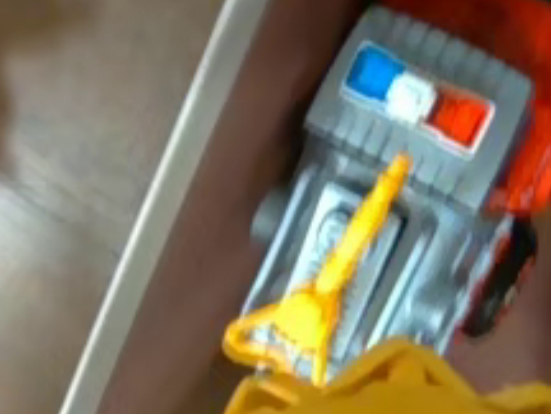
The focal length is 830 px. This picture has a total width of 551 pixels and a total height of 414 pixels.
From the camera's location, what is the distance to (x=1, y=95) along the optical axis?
11.74 inches

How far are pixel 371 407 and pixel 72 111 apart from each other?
0.748 ft

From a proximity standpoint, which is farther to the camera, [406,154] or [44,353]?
[44,353]

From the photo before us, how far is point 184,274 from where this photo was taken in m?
0.192

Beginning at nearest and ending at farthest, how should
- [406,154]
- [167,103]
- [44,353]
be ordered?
[406,154] → [167,103] → [44,353]

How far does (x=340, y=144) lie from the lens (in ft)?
0.551

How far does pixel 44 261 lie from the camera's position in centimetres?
29.7

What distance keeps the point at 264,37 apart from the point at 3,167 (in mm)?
163

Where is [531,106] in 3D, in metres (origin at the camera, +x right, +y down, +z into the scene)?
(0.052, -0.020, 0.164)

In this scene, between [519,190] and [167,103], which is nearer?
[519,190]

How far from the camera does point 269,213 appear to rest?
0.180 meters

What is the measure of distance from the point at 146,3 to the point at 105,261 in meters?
0.086

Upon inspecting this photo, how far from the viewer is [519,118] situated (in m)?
0.158

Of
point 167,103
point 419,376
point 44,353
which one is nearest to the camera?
point 419,376

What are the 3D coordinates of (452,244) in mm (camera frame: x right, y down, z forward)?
(37, 8, 169)

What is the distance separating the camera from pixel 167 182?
0.175 m

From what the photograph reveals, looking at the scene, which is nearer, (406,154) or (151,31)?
(406,154)

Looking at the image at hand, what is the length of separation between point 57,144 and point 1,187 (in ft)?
0.095

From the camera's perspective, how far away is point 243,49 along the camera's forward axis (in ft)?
0.542

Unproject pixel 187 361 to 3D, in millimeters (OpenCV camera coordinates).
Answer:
(-22, 40, 216)

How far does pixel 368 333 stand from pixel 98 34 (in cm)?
15.5

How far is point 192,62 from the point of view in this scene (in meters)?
0.266

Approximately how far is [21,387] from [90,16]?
0.133m
